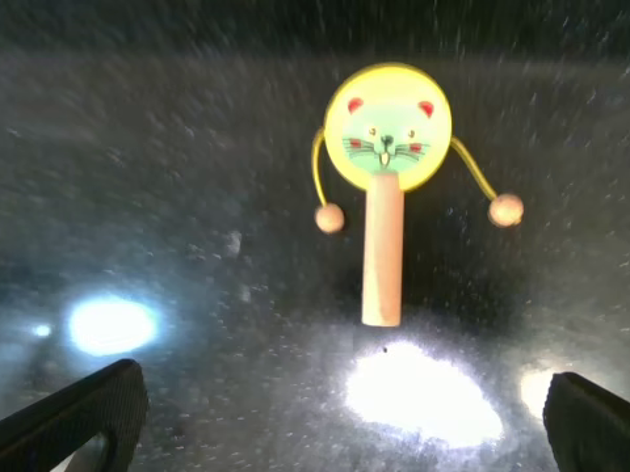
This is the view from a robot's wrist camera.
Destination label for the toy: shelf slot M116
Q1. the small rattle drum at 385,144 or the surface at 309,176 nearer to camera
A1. the small rattle drum at 385,144

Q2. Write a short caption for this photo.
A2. A yellow rattle drum with an animal face lies on a dark, shiny surface below a gripper's view.

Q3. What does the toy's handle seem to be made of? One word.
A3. Wood

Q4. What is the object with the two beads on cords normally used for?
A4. It is a toy that is twirled so the beads strike it and make noise.

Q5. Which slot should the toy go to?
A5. The toy should go to shelf slot M116.

